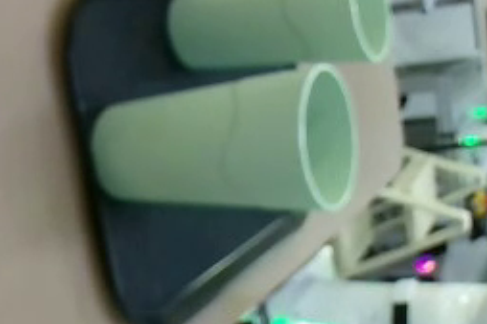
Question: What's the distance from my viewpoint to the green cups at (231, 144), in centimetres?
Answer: approx. 40.1 cm

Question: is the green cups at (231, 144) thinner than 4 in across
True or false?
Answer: true

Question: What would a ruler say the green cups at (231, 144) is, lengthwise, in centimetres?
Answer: approx. 17.7 cm

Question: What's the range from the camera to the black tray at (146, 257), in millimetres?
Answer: approx. 505 mm

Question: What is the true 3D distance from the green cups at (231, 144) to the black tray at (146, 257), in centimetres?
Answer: approx. 14.8 cm

